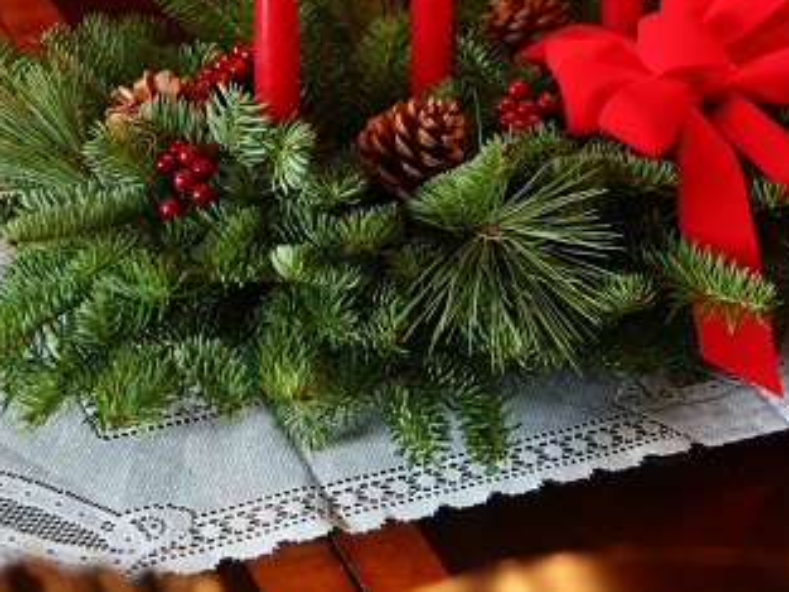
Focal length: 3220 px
How far are the christmas centerpiece arrangement @ 545,127 and the red bow @ 722,114 from each other?
0.11 m
How far away from the viewer does the christmas centerpiece arrangement @ 545,127 sit?
1.63 m
distance from camera to the pine cone @ 414,142?
1.61 m
Give me the depth of the red ribbon tail @ 727,238.
1.62 m
What's the z-distance of the red bow @ 722,114 from the camera?
1.69 m
Based on this photo, what's the distance between the red ribbon tail @ 727,238 and the pine cone @ 414,142?
0.17 m
What's the depth of point 573,94 in this frame?
1.66 m
Kindly provide the distance between point 523,74 and point 518,64.
0.01 m
